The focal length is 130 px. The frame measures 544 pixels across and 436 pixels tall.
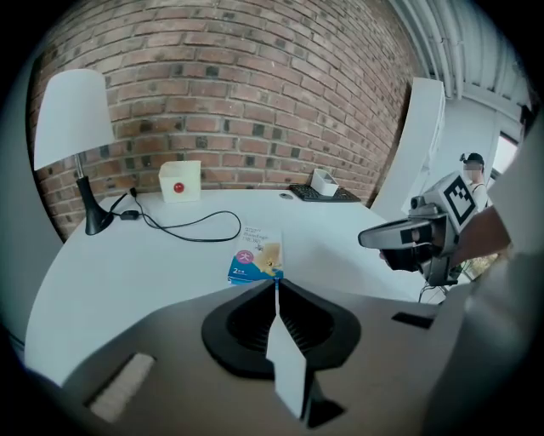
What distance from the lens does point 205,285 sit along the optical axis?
17.4 cm

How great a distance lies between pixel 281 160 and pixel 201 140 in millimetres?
318

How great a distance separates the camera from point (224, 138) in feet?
1.265

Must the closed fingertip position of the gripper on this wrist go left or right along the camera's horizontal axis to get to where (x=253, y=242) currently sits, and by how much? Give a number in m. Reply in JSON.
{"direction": "left", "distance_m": 0.048}

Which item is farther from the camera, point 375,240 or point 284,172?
point 284,172

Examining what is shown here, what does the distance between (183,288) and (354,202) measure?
803mm

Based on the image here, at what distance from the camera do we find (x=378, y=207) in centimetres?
97.7

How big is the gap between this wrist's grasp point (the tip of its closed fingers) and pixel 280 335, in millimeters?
112

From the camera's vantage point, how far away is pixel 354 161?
711 millimetres

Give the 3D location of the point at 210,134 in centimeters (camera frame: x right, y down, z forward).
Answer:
(-20.9, -27.0, 35.8)

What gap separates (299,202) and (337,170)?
389 millimetres

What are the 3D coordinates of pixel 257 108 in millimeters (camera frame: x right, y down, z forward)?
(-58, -371, 367)

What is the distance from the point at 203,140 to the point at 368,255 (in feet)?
2.026

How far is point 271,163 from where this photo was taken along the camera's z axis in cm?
51.0

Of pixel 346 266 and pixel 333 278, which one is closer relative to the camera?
pixel 333 278

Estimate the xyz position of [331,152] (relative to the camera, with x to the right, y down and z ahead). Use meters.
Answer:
(0.304, -0.334, 0.599)

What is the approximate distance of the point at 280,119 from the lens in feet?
1.376

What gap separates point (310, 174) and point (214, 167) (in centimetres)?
45.2

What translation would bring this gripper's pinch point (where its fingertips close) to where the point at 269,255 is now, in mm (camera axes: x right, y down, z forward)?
(-15, 18, 120)

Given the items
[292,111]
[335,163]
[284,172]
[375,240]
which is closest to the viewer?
[375,240]

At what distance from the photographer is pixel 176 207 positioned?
1.050 ft

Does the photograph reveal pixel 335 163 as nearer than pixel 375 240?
No

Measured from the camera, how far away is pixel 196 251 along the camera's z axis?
22.3cm

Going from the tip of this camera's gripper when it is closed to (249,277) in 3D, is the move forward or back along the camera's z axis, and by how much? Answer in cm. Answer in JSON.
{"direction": "forward", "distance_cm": 7.4}

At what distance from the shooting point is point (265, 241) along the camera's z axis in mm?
259

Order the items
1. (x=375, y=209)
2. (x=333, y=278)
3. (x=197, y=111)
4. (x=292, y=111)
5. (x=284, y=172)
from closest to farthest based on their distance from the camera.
(x=333, y=278)
(x=197, y=111)
(x=292, y=111)
(x=284, y=172)
(x=375, y=209)

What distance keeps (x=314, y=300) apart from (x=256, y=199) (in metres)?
0.410
